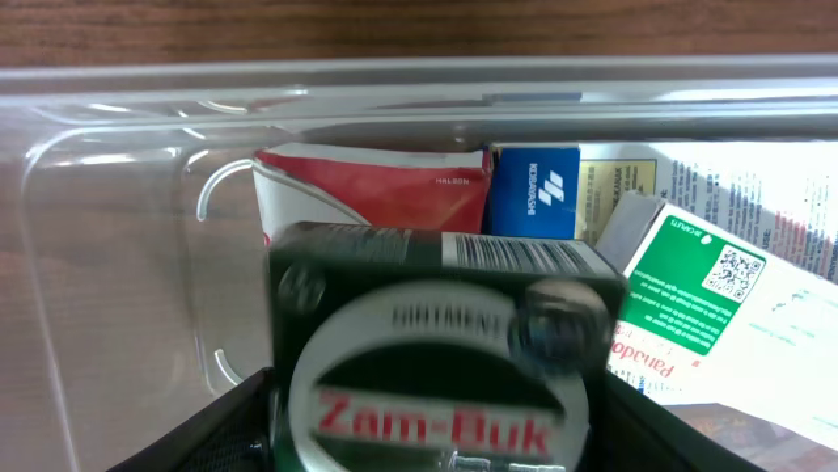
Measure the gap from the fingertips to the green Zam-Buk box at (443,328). 3.1 cm
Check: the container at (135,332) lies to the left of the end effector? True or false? true
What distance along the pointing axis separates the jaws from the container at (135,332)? 6.7 cm
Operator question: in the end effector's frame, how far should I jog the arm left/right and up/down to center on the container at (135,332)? left: 11.8 cm and down: 3.9 cm
